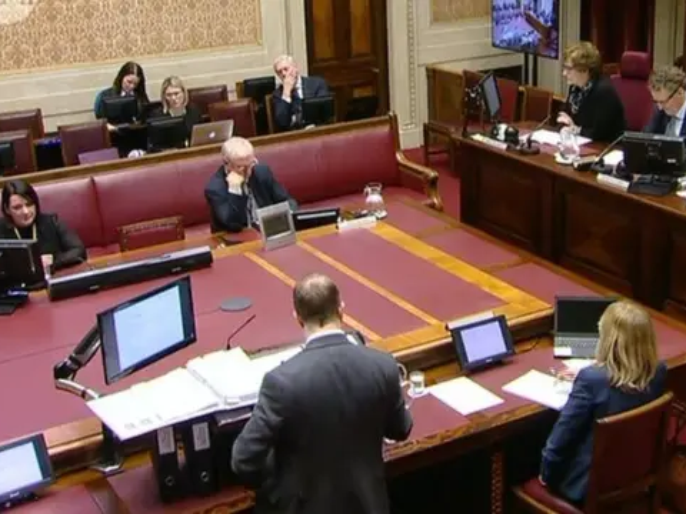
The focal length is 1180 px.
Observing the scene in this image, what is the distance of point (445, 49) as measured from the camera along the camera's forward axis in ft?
35.5

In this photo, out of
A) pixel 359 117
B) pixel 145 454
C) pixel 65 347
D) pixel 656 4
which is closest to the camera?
pixel 145 454

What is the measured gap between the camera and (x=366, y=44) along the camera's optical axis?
10.6m

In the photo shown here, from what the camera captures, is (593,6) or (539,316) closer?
(539,316)

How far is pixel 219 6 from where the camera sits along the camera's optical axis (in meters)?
9.86

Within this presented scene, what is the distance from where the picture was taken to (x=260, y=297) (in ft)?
16.4

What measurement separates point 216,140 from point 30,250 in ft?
8.87

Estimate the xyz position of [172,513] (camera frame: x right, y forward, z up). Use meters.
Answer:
(-0.50, 3.48, -0.75)

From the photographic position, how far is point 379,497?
3.32 m

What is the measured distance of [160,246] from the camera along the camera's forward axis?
5943 mm

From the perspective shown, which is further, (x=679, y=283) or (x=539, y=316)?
(x=679, y=283)

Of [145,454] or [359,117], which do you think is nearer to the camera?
[145,454]

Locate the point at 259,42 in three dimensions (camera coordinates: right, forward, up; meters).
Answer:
(-0.71, 10.06, 1.83)

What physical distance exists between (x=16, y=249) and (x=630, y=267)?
116 inches

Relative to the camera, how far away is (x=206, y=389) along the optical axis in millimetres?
3619

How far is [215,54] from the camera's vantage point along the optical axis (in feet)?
32.5

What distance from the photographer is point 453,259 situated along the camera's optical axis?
542 cm

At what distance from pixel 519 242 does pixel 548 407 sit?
296 cm

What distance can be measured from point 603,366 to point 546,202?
2.98 metres

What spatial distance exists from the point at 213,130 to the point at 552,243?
2.36 m

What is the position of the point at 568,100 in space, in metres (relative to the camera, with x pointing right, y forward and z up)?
(1.44, 7.50, 1.00)

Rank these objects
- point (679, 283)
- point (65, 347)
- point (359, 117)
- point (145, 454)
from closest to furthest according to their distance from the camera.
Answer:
1. point (145, 454)
2. point (65, 347)
3. point (679, 283)
4. point (359, 117)

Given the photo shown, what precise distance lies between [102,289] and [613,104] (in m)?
3.42
